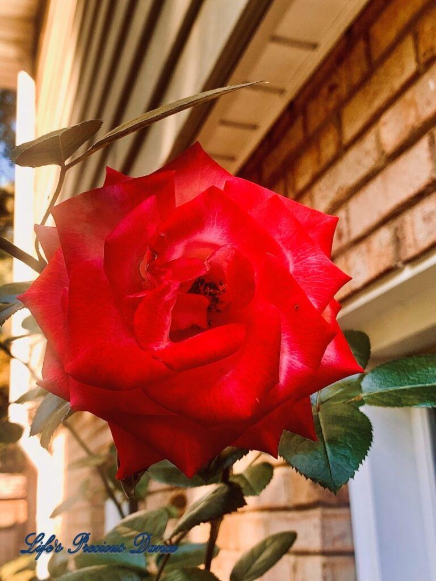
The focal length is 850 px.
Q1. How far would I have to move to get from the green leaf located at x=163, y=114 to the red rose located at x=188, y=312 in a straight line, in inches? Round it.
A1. 3 inches

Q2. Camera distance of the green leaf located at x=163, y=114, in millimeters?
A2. 280 millimeters

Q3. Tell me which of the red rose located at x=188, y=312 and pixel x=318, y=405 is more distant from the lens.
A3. pixel x=318, y=405

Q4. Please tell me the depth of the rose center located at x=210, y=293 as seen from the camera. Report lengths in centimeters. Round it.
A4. 26 centimeters

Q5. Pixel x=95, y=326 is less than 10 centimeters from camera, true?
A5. no

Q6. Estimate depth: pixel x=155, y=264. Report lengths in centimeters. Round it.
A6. 26 centimeters

